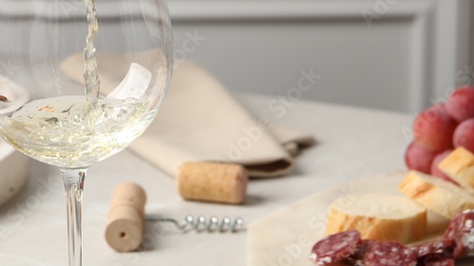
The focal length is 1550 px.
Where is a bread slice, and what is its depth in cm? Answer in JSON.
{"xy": [379, 217], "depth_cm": 94.0}
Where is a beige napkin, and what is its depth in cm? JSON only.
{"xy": [209, 125], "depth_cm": 115.1}
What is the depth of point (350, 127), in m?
1.166
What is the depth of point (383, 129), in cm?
116.0
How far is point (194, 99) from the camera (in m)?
1.192
